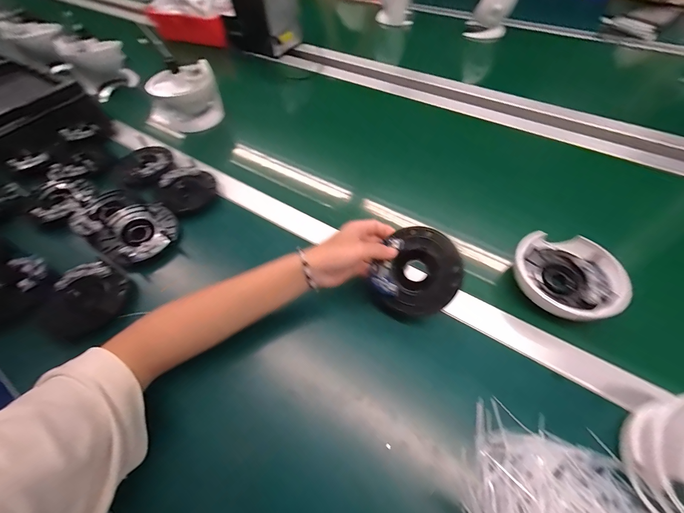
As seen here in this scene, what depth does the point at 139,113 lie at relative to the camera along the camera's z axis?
0.778 m

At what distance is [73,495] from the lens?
0.203 metres

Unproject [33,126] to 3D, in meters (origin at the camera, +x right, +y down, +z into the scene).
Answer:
(-0.602, -0.253, 0.576)

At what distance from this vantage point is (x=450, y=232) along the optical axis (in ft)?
3.408

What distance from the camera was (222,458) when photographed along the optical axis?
33.3 centimetres

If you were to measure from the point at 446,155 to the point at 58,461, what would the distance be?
3.315 feet

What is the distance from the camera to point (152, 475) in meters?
0.308

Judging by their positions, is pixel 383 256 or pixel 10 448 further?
pixel 383 256

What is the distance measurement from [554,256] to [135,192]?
2.157 feet

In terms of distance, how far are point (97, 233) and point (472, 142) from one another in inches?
35.58

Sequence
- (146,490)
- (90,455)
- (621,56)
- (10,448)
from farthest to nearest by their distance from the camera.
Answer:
(621,56)
(146,490)
(90,455)
(10,448)

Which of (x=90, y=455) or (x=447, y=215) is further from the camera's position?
(x=447, y=215)

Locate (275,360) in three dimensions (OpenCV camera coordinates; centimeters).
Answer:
(-8.6, 13.5, 38.5)

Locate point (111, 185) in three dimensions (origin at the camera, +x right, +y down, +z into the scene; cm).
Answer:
(-40.1, -12.3, 51.5)

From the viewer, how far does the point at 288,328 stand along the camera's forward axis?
0.394 metres

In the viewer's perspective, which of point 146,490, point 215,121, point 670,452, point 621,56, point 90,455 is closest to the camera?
point 90,455

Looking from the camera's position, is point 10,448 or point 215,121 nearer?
point 10,448

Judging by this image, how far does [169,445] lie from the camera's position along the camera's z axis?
31.9 cm

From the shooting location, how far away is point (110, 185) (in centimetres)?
51.8

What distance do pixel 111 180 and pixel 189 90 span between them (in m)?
0.226

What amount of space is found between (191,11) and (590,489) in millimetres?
1160

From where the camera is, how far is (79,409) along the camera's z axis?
0.221 m

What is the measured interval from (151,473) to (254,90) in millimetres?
938
